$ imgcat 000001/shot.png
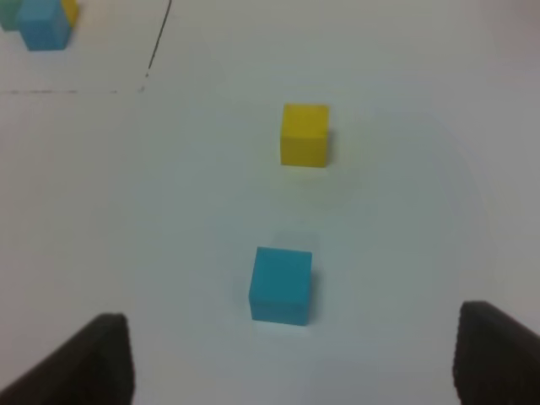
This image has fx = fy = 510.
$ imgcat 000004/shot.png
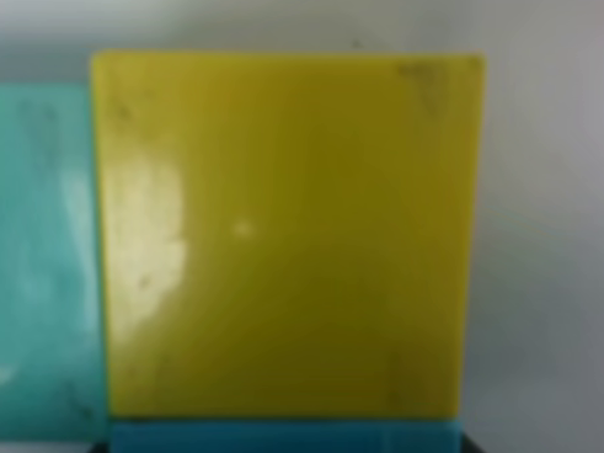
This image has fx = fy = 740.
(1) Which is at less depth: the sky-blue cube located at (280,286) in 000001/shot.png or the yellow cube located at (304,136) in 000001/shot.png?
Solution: the sky-blue cube
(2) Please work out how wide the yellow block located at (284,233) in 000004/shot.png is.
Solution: ~39 mm
